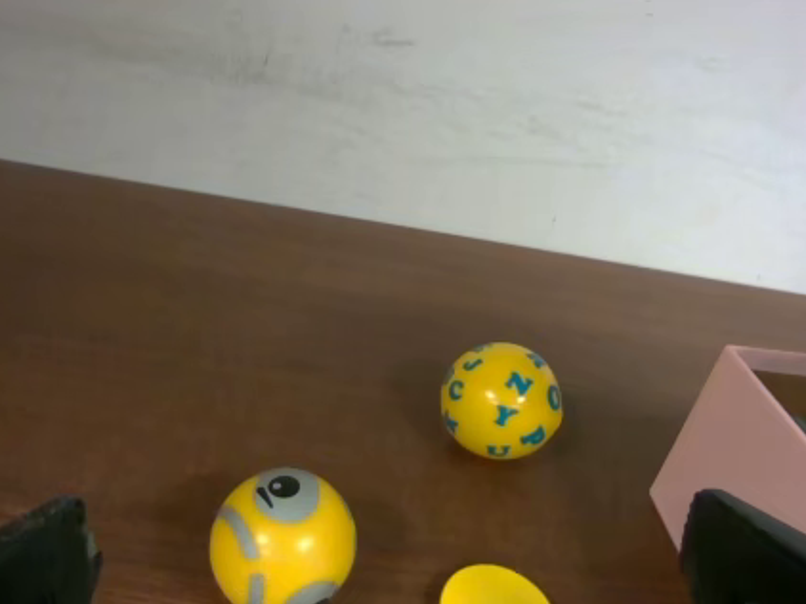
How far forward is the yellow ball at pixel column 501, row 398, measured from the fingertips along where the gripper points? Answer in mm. 197
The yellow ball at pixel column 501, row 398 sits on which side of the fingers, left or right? right
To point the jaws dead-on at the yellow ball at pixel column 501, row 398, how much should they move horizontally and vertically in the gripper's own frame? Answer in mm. right 55; down 112
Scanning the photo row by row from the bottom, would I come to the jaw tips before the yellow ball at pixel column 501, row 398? yes
